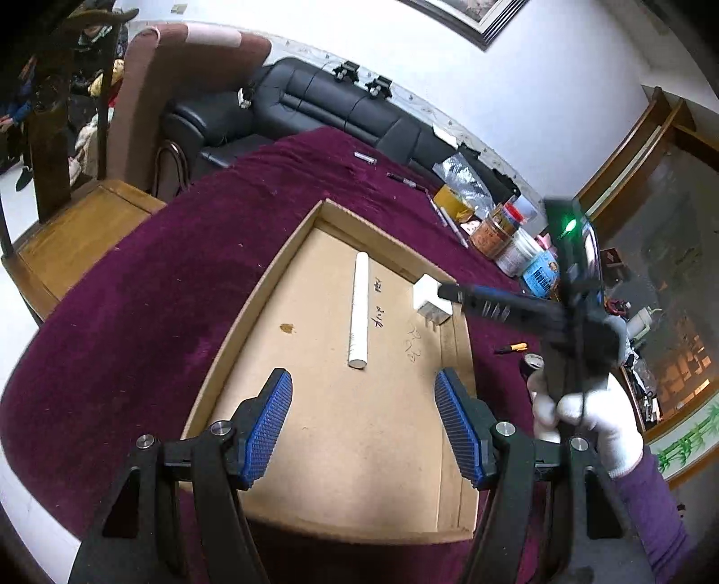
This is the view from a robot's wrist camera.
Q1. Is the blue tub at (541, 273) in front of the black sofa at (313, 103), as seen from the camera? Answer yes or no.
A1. Yes.

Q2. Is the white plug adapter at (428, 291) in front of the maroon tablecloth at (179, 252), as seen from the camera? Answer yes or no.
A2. No.

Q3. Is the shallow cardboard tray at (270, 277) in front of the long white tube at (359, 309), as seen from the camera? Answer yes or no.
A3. Yes.

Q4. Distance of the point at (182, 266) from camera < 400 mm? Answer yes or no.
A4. Yes.

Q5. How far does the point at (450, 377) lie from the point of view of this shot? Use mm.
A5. ~105 mm.

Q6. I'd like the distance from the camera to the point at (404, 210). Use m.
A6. ~0.500 m.

